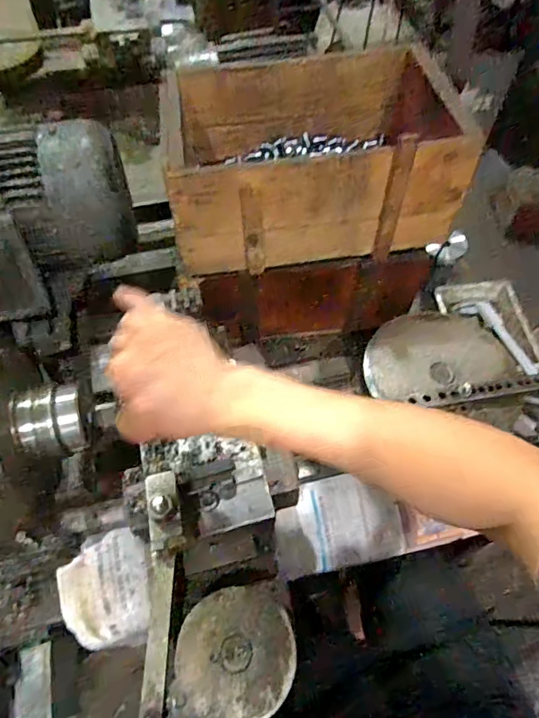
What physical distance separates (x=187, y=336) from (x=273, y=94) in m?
0.497

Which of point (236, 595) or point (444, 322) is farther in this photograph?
point (444, 322)

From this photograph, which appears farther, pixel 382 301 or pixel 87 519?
pixel 382 301

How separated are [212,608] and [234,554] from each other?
0.179ft

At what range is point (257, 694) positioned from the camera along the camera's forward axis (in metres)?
0.379

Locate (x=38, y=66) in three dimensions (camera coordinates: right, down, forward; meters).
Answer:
(-0.526, -0.665, 1.071)

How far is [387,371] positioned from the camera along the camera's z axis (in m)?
0.577

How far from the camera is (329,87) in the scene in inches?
26.66

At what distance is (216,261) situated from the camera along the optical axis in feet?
2.022

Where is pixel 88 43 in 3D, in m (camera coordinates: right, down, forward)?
(-0.417, -0.729, 1.088)

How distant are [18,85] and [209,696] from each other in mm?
1241

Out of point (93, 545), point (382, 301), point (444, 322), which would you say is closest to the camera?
point (93, 545)

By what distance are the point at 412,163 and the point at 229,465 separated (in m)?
0.384

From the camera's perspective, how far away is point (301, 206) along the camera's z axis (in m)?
0.549

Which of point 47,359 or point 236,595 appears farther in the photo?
point 47,359

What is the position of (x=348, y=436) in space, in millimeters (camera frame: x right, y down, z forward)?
(52, 51, 310)

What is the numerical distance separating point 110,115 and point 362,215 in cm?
87.2

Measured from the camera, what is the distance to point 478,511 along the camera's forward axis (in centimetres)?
30.2

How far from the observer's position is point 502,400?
55.5cm

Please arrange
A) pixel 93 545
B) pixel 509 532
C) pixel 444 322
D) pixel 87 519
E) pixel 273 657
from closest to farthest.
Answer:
1. pixel 509 532
2. pixel 273 657
3. pixel 87 519
4. pixel 93 545
5. pixel 444 322

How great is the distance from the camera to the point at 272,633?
1.312 ft

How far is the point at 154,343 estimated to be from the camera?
337 mm

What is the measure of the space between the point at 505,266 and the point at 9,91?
2000 millimetres
